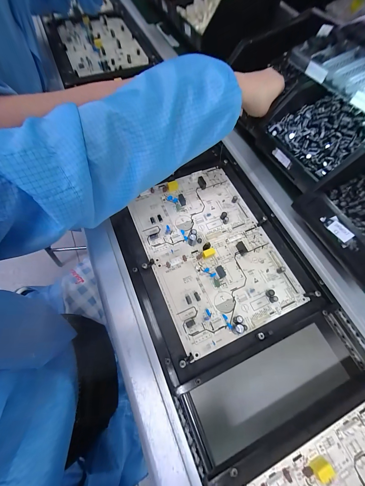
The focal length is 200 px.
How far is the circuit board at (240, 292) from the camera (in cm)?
30.7
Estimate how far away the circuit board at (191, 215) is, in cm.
35.9
